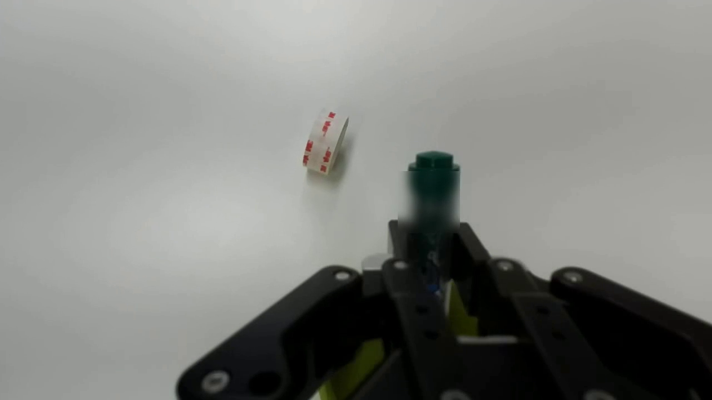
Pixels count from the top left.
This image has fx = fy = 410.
What length does the small white tape roll located at x=327, y=134 have, in metres? Digits only.
0.043
